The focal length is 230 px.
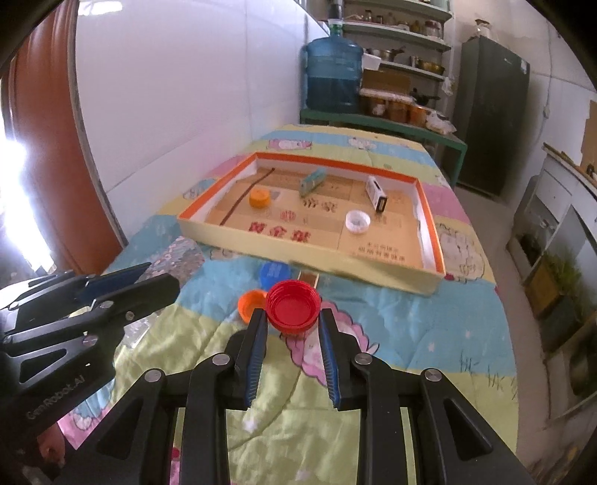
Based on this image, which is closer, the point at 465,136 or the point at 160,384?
the point at 160,384

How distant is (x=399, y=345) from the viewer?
0.17 m

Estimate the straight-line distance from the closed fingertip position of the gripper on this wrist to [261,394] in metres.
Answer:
0.07

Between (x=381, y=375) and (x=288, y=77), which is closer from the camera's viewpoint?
(x=381, y=375)

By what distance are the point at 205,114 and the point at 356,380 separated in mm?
477

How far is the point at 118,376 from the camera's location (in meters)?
0.14

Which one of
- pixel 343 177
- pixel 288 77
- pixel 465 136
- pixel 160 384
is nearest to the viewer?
pixel 160 384

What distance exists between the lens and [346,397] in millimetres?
66

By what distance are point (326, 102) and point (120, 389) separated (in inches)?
45.81

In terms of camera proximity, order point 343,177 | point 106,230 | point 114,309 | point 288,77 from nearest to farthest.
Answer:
point 114,309
point 106,230
point 343,177
point 288,77

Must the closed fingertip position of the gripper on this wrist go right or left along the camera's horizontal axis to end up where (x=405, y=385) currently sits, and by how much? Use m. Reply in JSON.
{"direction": "right", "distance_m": 0.038}

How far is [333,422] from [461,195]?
2.04 m

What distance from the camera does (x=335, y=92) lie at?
86.1cm

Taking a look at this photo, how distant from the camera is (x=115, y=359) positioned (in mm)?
150

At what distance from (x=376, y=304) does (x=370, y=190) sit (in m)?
0.19

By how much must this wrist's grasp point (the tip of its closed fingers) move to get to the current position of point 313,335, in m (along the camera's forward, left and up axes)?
(0.053, -0.015, -0.030)

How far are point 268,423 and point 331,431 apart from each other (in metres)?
0.04

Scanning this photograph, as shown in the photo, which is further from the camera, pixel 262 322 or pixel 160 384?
pixel 262 322

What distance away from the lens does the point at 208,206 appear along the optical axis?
11.90 inches

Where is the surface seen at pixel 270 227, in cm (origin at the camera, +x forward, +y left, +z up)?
(28.1, 2.9, 3.5)

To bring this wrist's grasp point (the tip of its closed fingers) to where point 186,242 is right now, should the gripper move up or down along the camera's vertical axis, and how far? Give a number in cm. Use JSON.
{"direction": "up", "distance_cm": 4.5}

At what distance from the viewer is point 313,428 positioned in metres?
0.13

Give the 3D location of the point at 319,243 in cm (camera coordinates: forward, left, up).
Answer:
(26.1, -2.8, 1.4)

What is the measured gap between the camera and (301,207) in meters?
0.30

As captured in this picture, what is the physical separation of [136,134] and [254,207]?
21.3cm

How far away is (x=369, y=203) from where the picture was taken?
32.4 centimetres

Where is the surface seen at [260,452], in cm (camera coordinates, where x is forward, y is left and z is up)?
(11.3, 2.3, -13.5)
